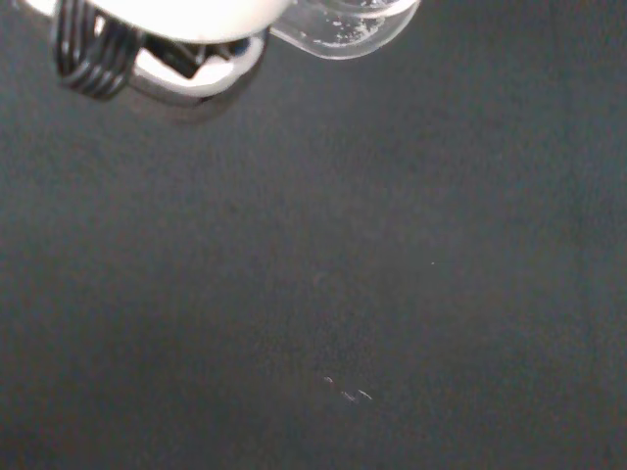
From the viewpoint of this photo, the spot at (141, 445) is 20.9 cm away.
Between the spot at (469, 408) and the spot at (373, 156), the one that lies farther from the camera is the spot at (373, 156).
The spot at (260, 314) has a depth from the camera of 23.5 cm.
